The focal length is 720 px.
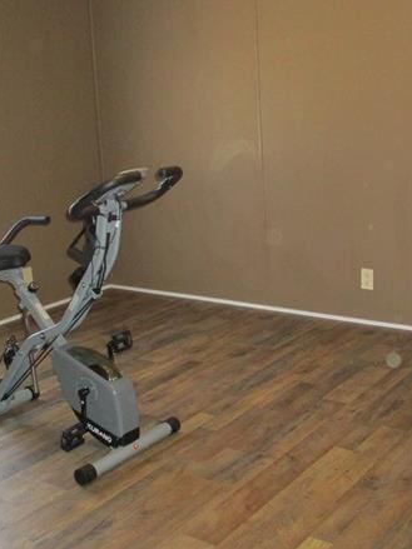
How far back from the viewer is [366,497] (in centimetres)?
256

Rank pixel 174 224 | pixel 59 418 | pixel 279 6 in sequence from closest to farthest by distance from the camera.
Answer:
pixel 59 418 → pixel 279 6 → pixel 174 224

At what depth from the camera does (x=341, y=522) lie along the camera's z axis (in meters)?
2.42

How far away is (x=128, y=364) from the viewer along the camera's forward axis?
159 inches

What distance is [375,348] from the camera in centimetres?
398

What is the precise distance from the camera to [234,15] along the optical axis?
14.9ft

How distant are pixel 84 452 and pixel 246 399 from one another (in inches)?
31.9

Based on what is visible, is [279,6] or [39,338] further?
[279,6]

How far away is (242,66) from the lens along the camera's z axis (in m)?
4.58

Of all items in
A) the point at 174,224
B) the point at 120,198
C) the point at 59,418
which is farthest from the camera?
the point at 174,224

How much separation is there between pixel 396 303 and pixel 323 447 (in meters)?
1.53

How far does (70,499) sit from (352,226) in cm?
238

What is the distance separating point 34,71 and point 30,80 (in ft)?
0.24

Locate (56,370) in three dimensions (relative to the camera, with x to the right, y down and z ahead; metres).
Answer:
(-0.63, 0.41, 3.16)

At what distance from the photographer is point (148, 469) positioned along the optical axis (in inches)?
113

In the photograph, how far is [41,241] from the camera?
5.21 m

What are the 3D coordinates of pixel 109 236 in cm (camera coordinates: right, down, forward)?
(-38, -15, 293)

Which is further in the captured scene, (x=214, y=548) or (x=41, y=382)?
(x=41, y=382)

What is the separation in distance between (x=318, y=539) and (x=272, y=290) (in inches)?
101

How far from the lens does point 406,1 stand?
150 inches

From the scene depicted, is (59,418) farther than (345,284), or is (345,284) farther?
(345,284)

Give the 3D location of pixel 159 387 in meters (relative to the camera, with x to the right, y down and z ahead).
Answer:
(-0.23, 0.57, 3.69)

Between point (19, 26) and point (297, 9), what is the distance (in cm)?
192
